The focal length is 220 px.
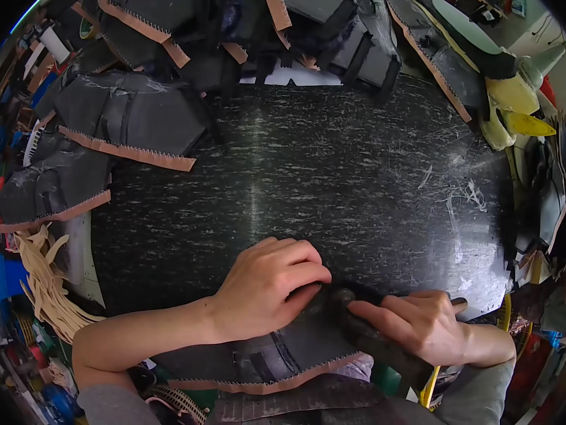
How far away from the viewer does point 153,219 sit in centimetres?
24.5

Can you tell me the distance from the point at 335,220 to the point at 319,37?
0.677 feet

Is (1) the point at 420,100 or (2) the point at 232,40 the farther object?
(1) the point at 420,100

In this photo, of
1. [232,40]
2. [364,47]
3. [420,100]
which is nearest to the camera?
[232,40]

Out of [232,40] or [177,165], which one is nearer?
[232,40]

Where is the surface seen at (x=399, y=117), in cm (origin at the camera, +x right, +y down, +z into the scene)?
(16.0, -13.3, 24.9)

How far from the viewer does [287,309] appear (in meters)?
0.182

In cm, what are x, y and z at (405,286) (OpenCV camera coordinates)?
(15.5, 9.3, 23.4)

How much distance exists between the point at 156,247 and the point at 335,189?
0.767ft

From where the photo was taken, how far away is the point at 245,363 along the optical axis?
19.4cm

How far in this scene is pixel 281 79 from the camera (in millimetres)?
252

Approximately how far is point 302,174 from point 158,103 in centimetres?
20.8

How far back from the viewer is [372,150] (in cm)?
24.5

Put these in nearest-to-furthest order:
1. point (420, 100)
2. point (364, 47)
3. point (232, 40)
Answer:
point (232, 40) < point (364, 47) < point (420, 100)

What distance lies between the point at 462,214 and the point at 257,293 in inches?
11.73

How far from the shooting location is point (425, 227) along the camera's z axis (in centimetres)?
23.9

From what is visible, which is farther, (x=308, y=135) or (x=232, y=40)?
(x=308, y=135)

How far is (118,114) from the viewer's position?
20.0 centimetres

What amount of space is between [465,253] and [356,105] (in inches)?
10.51

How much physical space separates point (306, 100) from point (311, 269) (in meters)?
0.205

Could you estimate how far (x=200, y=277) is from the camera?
0.787ft

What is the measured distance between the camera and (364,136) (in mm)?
247

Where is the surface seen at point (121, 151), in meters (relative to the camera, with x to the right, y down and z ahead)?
(-0.219, -0.084, 0.227)
